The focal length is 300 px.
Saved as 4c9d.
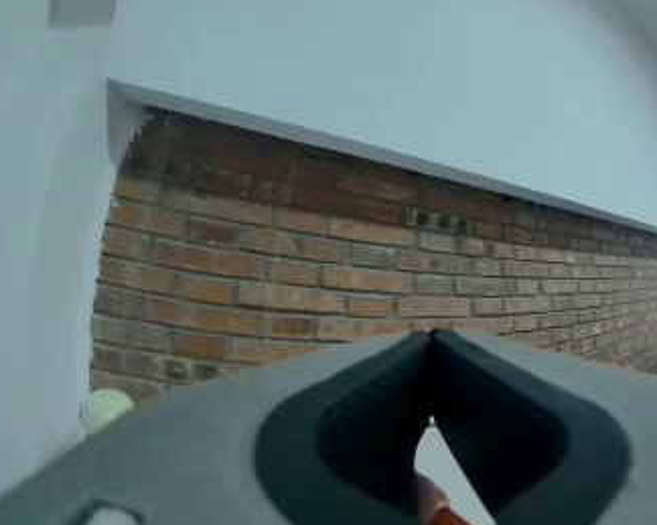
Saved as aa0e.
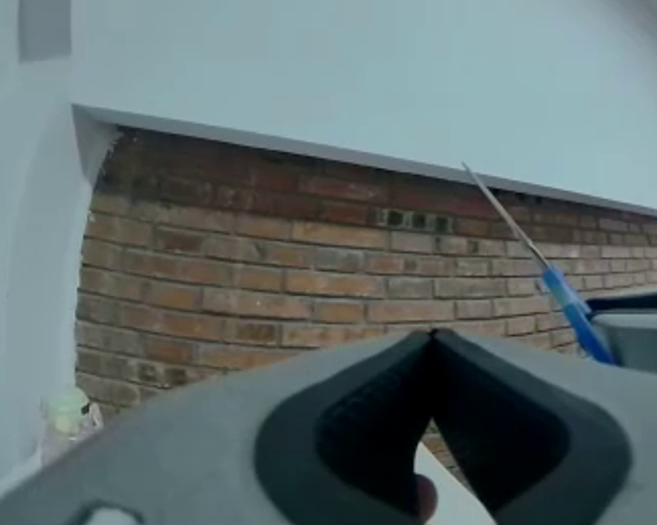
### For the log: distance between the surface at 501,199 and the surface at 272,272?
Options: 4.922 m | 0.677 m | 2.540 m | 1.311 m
0.677 m

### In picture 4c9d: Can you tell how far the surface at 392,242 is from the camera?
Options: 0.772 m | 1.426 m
0.772 m

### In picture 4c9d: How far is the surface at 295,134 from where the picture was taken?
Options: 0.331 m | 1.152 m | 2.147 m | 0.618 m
0.618 m

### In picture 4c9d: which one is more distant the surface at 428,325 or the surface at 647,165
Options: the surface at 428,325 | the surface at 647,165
the surface at 647,165

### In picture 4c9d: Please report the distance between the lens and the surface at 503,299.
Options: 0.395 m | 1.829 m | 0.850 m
0.850 m

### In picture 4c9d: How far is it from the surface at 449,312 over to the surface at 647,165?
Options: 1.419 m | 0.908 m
1.419 m

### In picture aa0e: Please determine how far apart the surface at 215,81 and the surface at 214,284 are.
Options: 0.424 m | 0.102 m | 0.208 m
0.424 m

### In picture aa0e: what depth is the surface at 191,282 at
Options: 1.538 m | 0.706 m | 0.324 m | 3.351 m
0.706 m

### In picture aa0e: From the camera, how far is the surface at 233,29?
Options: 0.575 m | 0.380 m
0.575 m

